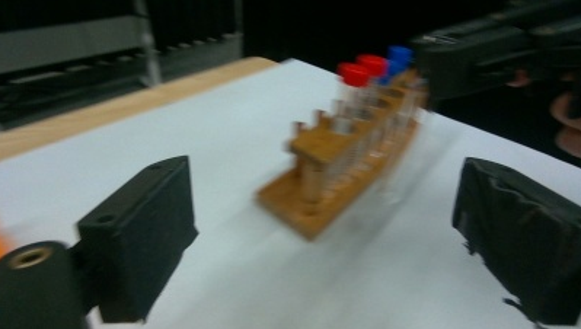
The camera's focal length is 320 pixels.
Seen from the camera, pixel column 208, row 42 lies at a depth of 2407 millimetres.
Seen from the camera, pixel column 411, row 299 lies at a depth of 230 millimetres.
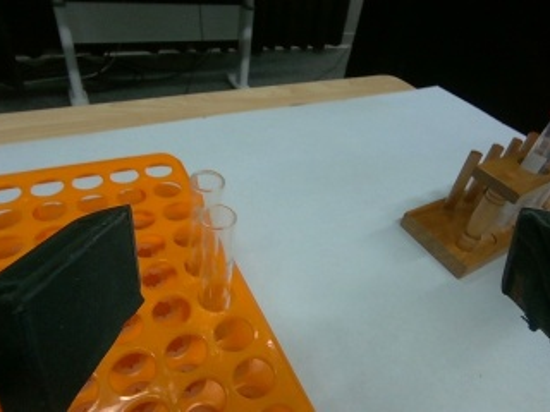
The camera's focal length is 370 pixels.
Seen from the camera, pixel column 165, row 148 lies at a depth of 359 millimetres.
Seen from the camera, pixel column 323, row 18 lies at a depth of 2380 millimetres.
